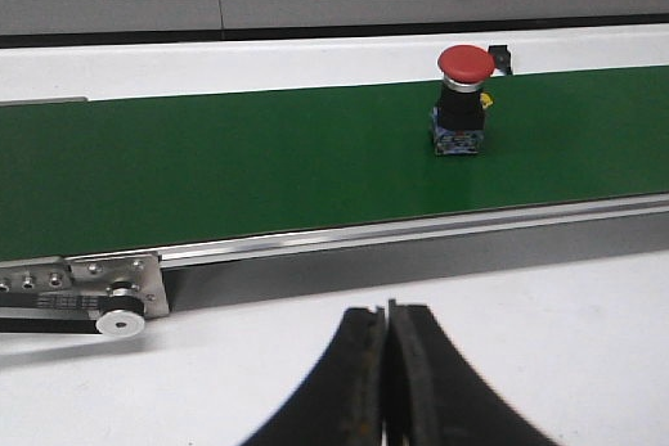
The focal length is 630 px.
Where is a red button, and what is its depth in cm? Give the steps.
Position in the image: (466, 63)
Edge pixels: (439, 64), (494, 64)
Size in pixels = 494 - 439 = 55 px
Real size ≈ 3.7 cm
Depth = focal length · real size / size in pixels = 630 · 3.7 / 55 = 42.4 cm
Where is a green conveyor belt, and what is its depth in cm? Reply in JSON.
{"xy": [75, 179], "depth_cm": 41.9}
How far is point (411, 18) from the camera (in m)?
0.686
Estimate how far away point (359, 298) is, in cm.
45.5
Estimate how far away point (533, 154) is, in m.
0.469
